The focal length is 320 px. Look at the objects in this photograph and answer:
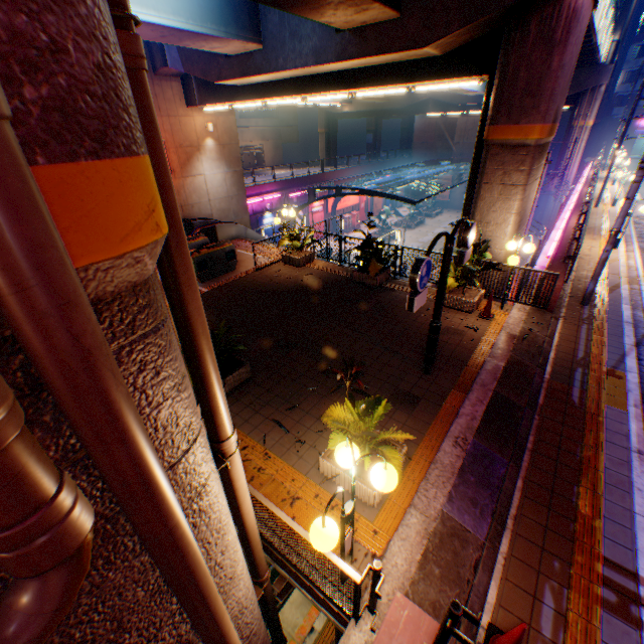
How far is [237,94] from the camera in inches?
597

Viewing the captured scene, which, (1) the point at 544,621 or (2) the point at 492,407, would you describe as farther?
(2) the point at 492,407

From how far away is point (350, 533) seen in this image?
12.3 feet

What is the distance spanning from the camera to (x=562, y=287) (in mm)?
11633

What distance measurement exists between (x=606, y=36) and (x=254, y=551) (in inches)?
1527

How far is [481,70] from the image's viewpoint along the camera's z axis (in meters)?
9.50

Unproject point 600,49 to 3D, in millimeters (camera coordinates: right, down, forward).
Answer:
(20346, -19904, 23547)

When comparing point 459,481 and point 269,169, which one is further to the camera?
point 269,169

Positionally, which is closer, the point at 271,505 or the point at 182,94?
the point at 271,505

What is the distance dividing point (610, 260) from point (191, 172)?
846 inches

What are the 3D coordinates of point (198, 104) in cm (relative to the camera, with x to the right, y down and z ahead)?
(-649, -1147, 1695)

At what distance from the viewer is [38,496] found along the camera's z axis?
975mm

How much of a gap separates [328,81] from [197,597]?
15.1 m

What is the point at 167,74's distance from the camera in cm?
1616

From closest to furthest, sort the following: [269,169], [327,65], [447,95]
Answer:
[327,65] → [447,95] → [269,169]

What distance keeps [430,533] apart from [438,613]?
2.79ft

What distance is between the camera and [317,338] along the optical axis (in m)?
8.96

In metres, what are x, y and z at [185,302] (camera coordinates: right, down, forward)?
(-0.87, -0.12, 2.04)

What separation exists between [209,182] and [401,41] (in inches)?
558

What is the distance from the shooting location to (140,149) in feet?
4.13

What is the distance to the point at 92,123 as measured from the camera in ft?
3.46

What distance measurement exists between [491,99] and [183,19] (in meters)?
9.27

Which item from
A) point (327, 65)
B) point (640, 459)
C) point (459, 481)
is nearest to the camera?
point (459, 481)
